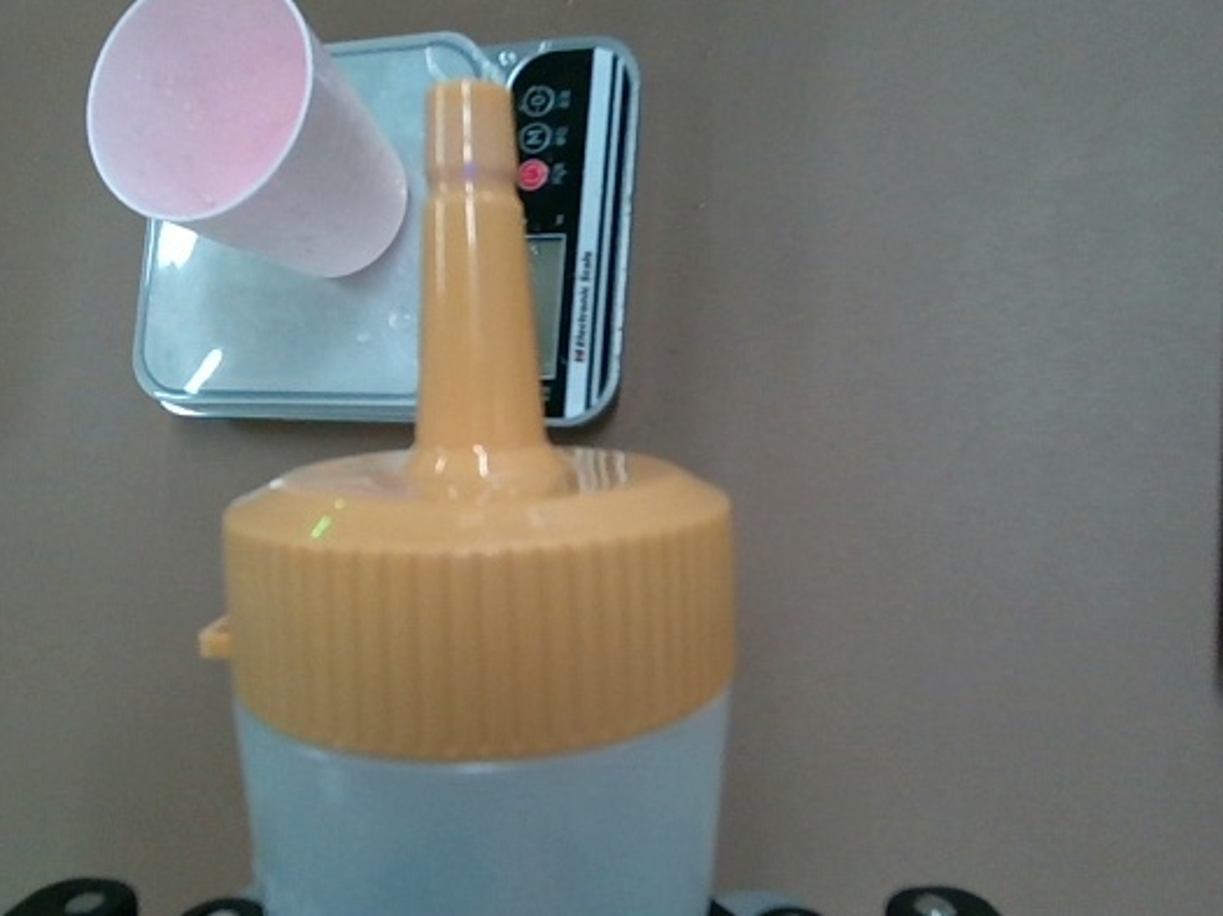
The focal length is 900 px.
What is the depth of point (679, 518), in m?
0.23
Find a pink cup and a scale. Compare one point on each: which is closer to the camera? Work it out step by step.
Pink cup: at (229, 129), depth ≈ 30.4 cm
Scale: at (241, 334), depth ≈ 35.4 cm
Comparison: 30.4 < 35.4
Closer: pink cup
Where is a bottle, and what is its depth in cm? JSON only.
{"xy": [474, 635], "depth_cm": 7.1}
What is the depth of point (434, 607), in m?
0.07
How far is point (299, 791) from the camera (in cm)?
7.7
